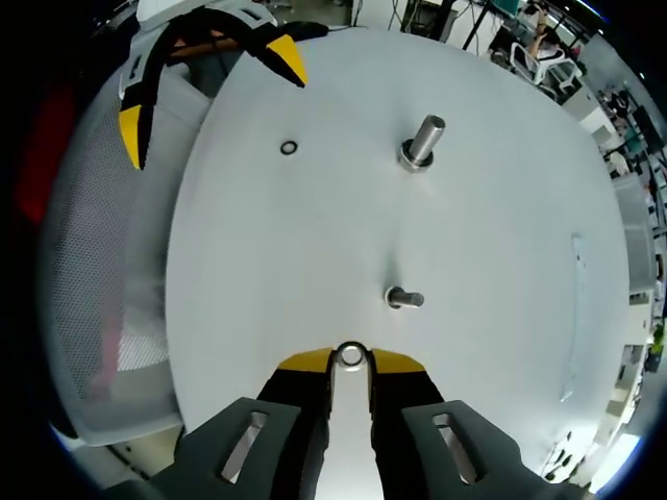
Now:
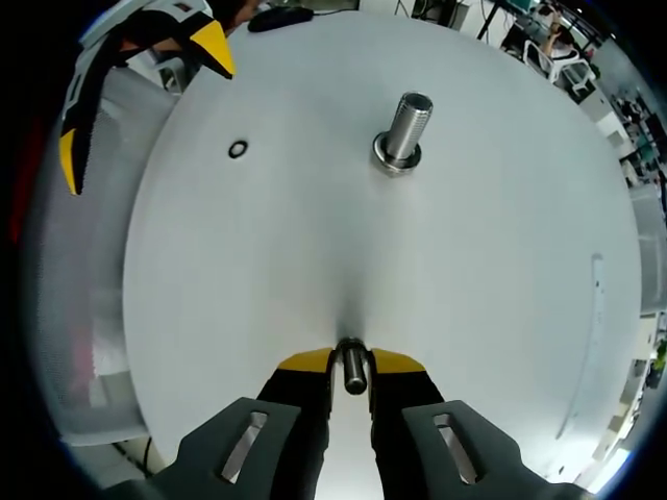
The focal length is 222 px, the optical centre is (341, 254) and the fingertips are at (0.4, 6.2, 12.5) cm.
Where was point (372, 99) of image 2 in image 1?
[392, 112]
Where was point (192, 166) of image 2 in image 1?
[244, 160]
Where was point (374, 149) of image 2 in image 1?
[400, 151]
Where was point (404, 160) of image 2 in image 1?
[422, 161]
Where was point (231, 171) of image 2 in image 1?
[286, 165]
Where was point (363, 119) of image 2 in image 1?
[387, 127]
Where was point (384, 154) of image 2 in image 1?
[407, 155]
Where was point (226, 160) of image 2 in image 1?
[279, 157]
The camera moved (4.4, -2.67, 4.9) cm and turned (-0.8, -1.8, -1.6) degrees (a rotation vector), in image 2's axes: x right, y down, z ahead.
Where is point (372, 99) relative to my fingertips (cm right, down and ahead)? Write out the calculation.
Match in image 1: (392, 112)
Lens distortion: too large to triangulate
Estimated depth ≈ 16.9 cm
Right of the camera ≈ 2.9 cm
Down from the camera ≈ -14.5 cm
From the fingertips = (right, down, depth) - fingertips = (2.9, -14.5, 16.9) - (0.4, 6.2, 12.5) = (2.5, -20.7, 4.4) cm
Would the fingertips close on that exact spot? no
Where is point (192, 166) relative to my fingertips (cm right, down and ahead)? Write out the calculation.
Match in image 1: (244, 160)
Lens distortion: too large to triangulate
Estimated depth ≈ 16.0 cm
Right of the camera ≈ -13.8 cm
Down from the camera ≈ -8.2 cm
From the fingertips = (right, down, depth) - fingertips = (-13.8, -8.2, 16.0) - (0.4, 6.2, 12.5) = (-14.2, -14.4, 3.5) cm
Would the fingertips close on that exact spot? no
